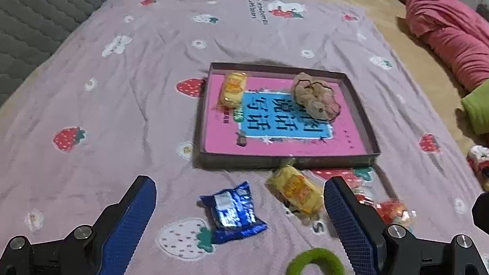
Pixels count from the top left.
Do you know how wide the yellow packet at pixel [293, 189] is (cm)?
4.6 cm
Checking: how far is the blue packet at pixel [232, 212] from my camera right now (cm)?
30.9 cm
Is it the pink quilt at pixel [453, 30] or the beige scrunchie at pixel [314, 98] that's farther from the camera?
the pink quilt
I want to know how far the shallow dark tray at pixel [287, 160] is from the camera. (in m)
0.370 m
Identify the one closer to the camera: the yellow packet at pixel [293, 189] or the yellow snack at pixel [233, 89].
the yellow packet
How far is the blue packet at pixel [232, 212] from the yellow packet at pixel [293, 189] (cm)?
9.2 cm
